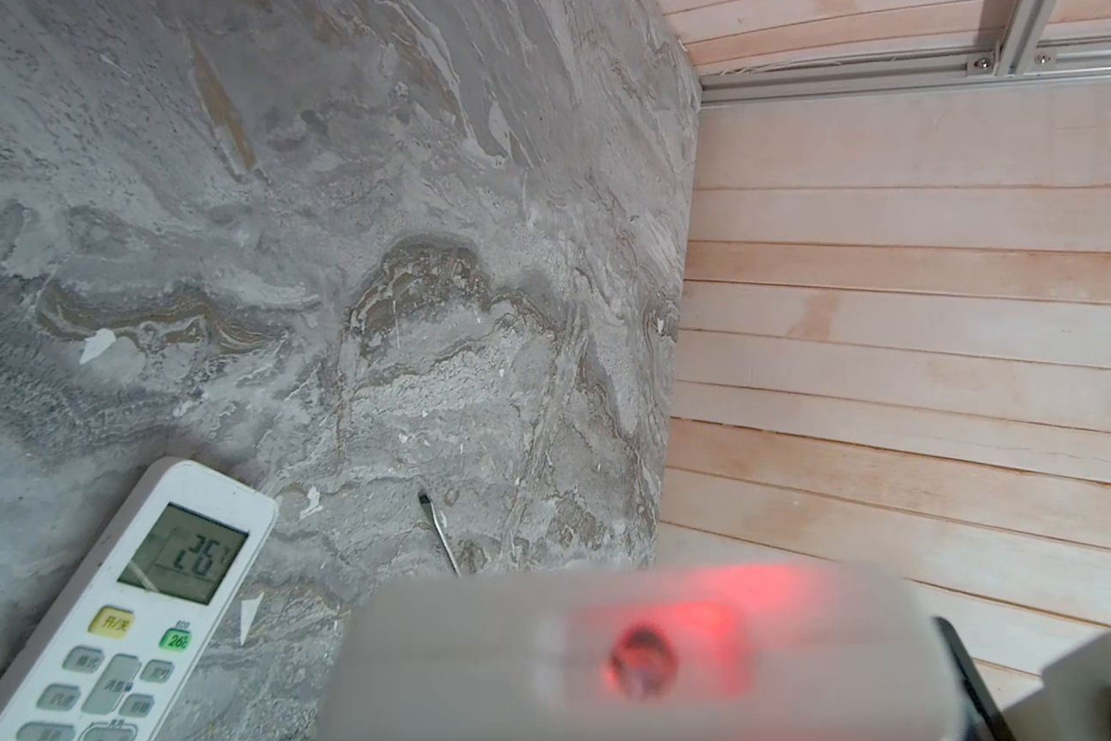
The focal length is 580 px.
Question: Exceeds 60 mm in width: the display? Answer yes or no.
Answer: No

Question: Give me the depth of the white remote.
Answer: 189 mm

